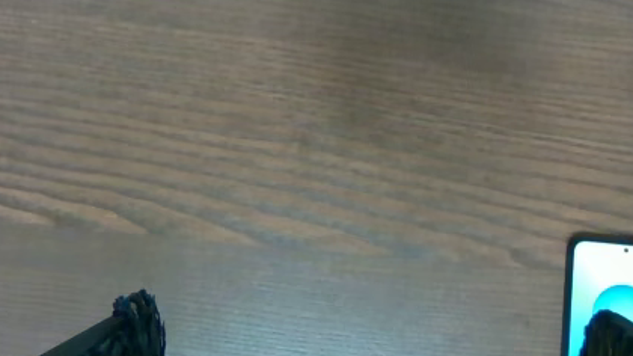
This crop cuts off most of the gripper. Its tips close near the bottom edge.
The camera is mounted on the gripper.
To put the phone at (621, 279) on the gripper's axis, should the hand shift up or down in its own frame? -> Shift down.
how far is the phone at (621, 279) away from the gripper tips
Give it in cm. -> 28.7cm in a straight line.
